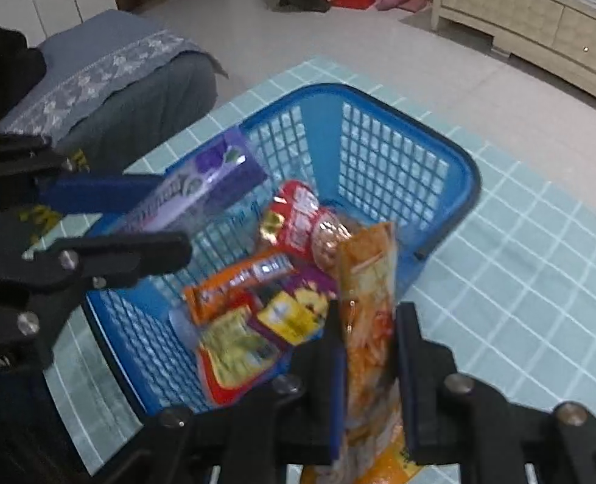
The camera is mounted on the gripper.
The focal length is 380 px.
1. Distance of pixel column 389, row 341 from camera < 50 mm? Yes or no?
no
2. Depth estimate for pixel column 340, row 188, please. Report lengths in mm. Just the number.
382
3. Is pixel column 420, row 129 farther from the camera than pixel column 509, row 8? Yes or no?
no
